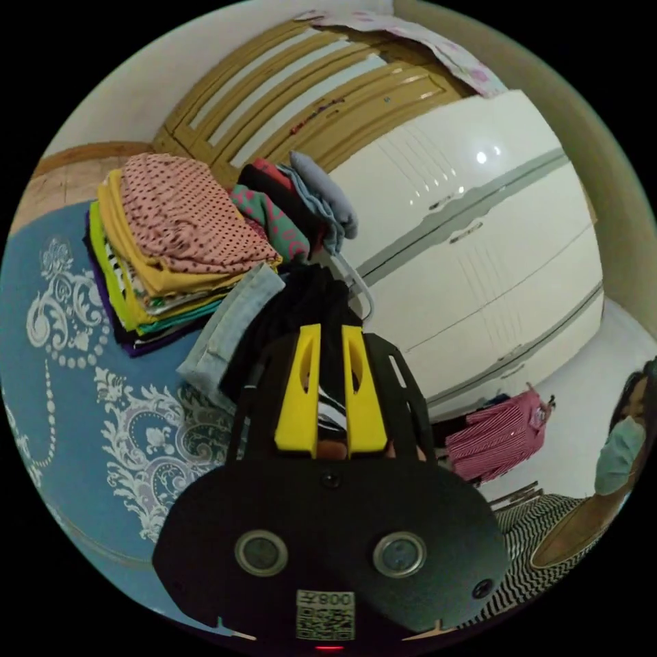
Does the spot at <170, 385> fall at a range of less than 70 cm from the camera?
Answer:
yes
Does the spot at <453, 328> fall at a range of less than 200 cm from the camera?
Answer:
yes
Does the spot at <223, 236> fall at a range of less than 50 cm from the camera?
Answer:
yes
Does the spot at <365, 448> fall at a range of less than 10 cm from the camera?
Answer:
yes
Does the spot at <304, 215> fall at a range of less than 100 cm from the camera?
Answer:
yes
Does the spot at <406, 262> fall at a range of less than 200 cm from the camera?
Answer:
yes
